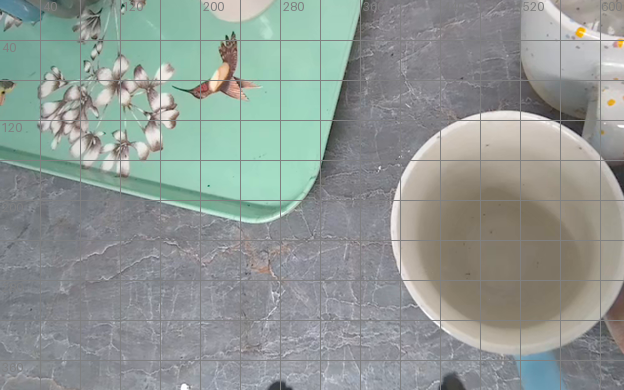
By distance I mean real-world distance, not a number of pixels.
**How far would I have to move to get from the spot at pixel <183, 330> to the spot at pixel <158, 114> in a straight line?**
Roughly 0.166 m.

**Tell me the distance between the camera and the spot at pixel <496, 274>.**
Roughly 0.236 m.

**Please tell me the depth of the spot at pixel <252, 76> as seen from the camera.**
Roughly 0.334 m.

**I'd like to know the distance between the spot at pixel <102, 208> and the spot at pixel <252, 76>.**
Roughly 0.165 m.

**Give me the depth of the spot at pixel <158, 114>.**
Roughly 0.366 m.

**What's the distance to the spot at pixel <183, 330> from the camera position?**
Roughly 0.316 m.

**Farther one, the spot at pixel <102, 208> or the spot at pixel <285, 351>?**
The spot at pixel <102, 208>.

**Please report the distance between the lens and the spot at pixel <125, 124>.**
Roughly 0.378 m.

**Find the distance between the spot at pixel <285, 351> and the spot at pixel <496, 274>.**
Roughly 0.141 m.

